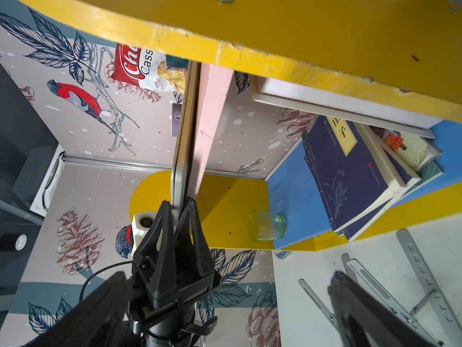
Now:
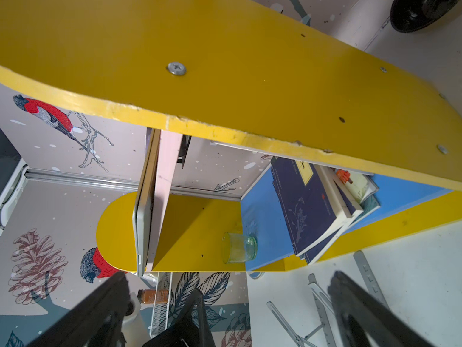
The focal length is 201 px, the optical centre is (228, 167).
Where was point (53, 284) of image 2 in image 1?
[93, 258]
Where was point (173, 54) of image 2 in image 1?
out of view
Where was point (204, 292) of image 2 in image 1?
[230, 270]
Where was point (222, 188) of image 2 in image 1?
[245, 169]
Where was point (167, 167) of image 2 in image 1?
[211, 120]
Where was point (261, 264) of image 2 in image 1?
[290, 242]
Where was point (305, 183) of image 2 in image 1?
[346, 153]
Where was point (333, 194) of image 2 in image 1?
[382, 162]
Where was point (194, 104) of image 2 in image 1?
[247, 32]
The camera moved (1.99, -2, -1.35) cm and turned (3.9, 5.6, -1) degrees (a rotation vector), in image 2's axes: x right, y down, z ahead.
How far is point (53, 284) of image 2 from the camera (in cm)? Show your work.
Same point in image 1: (93, 258)
Lens distortion: small, but non-square pixels can throw off triangulation
Depth by eye ≈ 73.0 cm
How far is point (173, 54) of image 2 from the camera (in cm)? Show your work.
Same point in image 1: out of view, so can't triangulate
Depth by eye ≈ 12.9 cm
